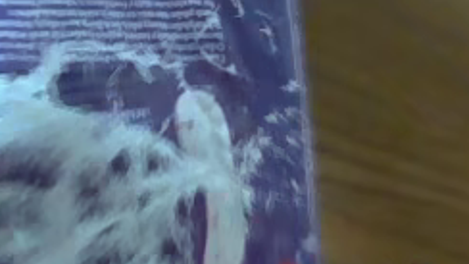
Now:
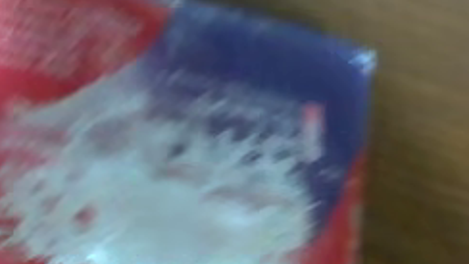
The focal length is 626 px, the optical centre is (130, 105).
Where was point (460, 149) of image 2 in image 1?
out of view
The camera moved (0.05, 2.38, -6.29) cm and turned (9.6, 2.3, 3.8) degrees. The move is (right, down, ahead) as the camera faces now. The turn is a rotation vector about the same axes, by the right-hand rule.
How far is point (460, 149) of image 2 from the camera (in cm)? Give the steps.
Match in image 1: out of view, so can't triangulate
Depth by eye ≈ 26.3 cm
